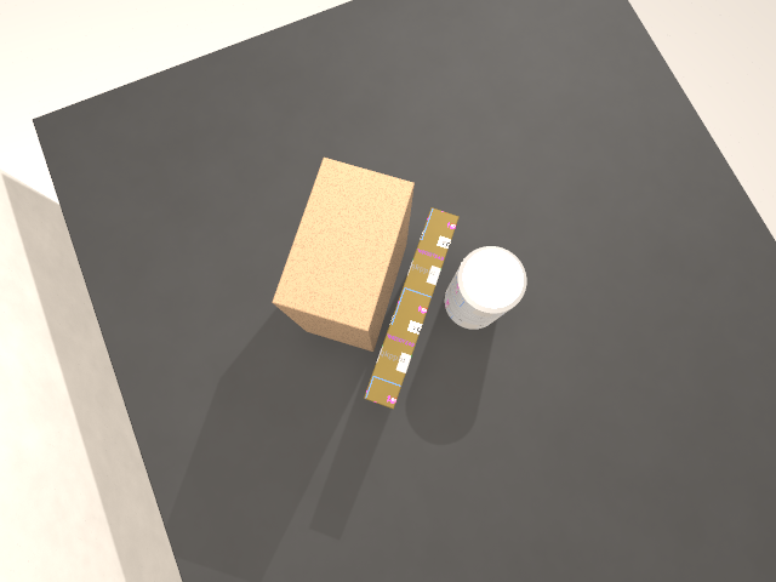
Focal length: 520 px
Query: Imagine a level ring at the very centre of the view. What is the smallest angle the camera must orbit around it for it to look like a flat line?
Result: 78°
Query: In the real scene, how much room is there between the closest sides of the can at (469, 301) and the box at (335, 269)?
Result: 6.1 cm
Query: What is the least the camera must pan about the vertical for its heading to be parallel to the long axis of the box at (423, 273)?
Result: 19°
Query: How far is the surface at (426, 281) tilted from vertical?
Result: 90°
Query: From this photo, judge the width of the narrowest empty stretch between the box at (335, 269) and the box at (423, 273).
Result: 1.2 cm
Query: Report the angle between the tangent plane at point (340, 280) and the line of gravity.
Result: 90°
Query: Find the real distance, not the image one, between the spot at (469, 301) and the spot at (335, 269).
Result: 13.9 cm
